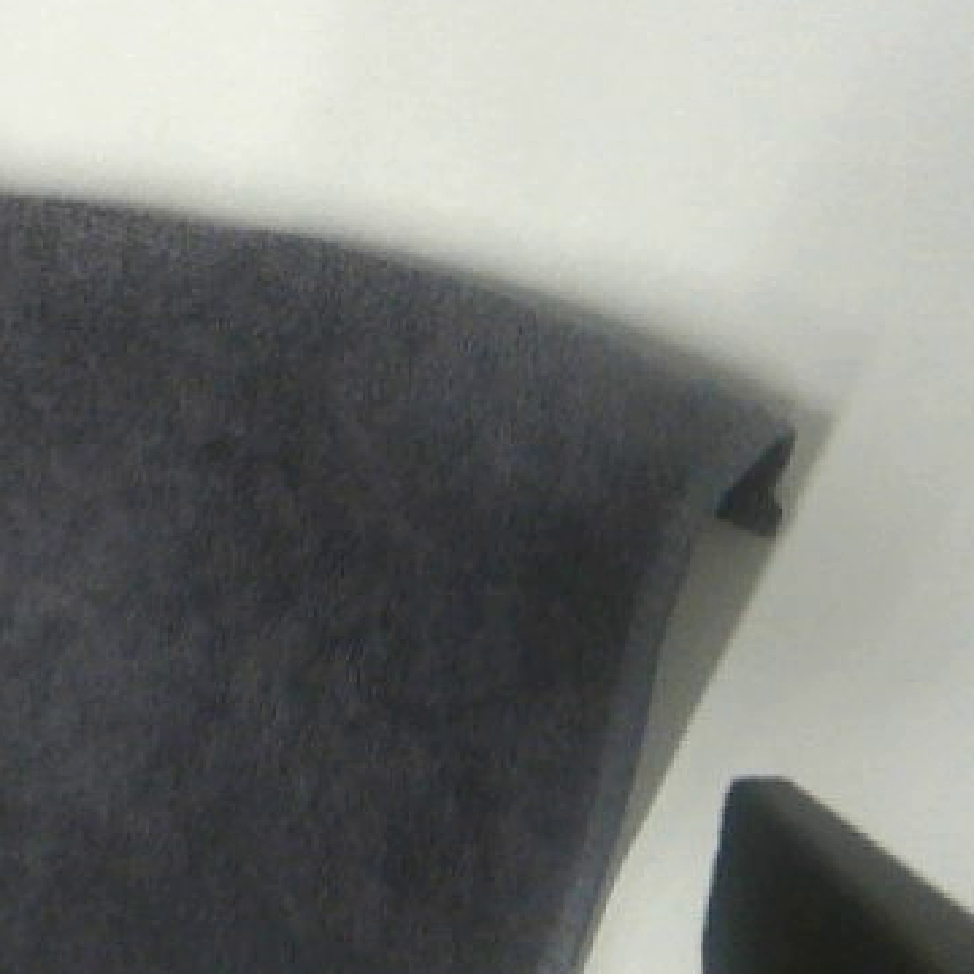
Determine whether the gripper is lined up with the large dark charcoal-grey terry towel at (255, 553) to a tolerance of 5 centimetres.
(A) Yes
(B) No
(A) Yes
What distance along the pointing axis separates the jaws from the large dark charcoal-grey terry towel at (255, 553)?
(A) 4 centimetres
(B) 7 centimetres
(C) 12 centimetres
(C) 12 centimetres
